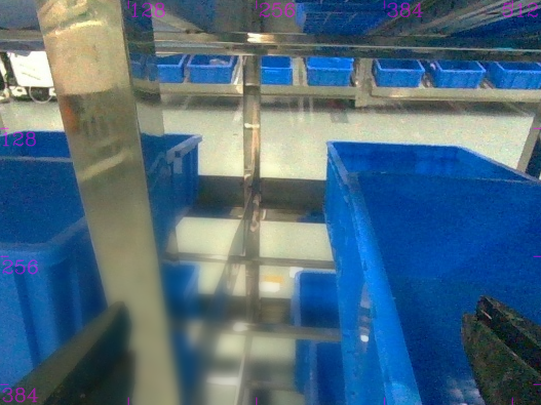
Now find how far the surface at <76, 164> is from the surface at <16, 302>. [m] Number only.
0.228
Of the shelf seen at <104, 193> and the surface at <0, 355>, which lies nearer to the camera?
shelf seen at <104, 193>
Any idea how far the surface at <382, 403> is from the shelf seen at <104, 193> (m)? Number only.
0.192
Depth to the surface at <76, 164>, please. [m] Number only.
0.208
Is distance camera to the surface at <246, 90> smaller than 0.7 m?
No
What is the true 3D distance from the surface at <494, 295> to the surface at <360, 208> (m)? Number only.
0.292
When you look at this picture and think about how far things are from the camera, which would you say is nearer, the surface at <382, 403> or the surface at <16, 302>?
surface at <382, 403>
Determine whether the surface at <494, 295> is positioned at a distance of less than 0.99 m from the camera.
Yes
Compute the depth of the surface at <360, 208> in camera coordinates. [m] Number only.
0.453
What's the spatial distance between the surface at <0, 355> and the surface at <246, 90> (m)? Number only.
0.683
